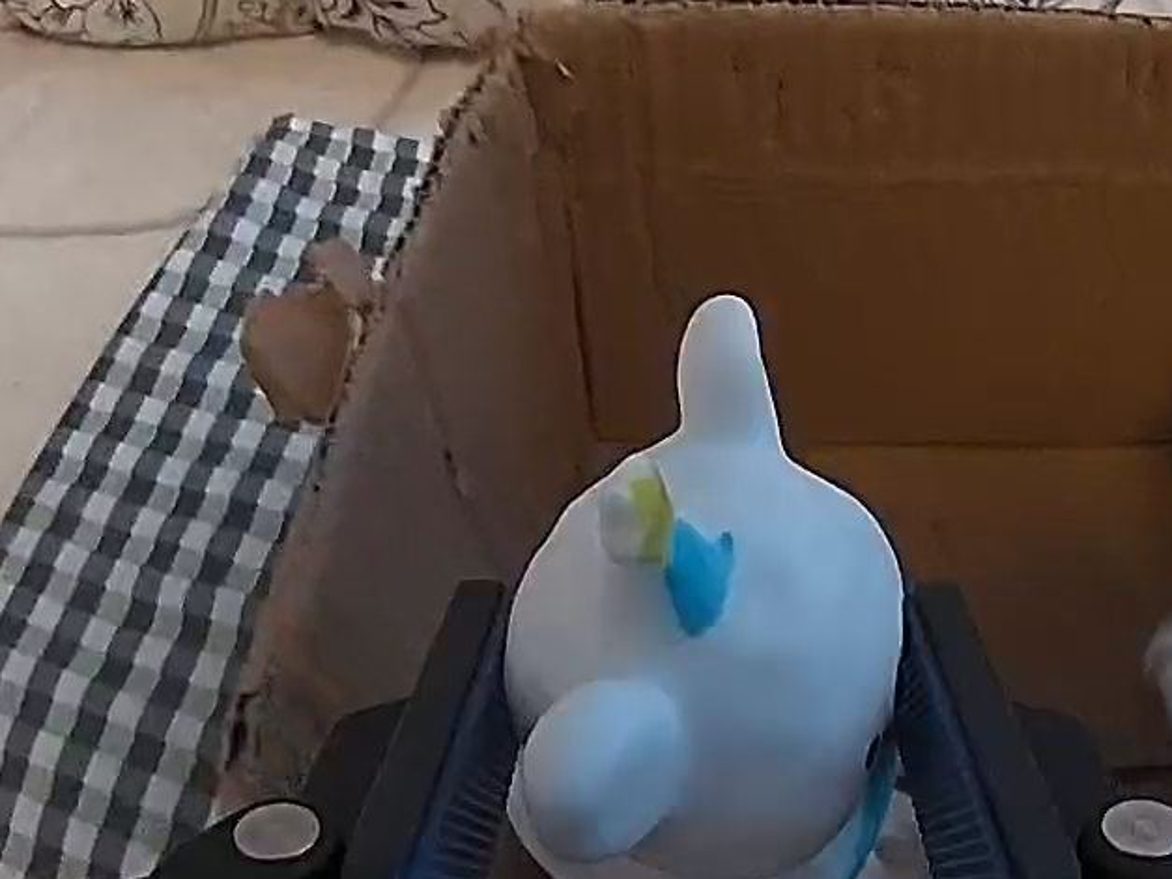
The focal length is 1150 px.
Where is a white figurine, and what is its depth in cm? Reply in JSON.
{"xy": [711, 614], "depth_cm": 8.9}
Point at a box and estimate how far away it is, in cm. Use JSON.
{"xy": [1105, 302], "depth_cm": 28.7}
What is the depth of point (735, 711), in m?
0.089
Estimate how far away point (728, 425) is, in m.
0.106
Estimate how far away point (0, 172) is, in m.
0.447
